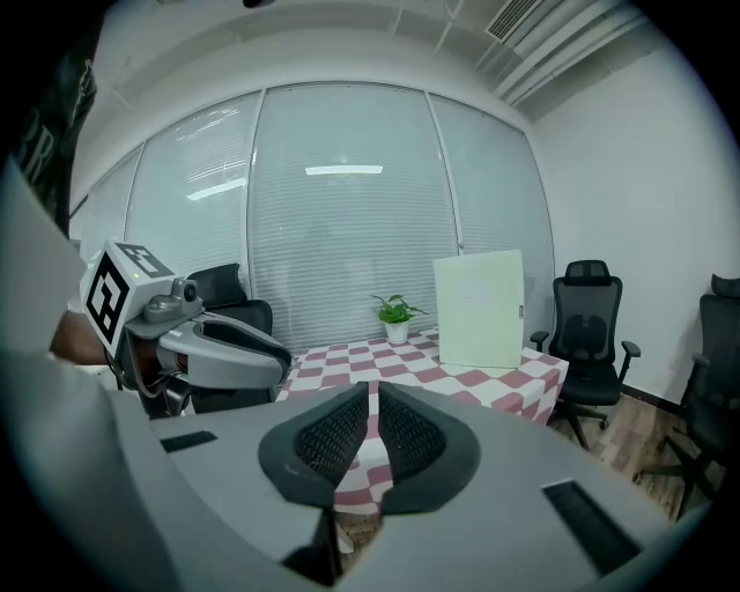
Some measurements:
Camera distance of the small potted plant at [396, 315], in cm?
75
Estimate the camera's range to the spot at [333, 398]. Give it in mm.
84
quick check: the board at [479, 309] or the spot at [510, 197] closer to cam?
board at [479, 309]
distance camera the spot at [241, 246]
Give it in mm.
712
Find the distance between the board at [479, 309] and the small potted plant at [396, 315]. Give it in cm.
37
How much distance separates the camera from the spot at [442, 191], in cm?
88
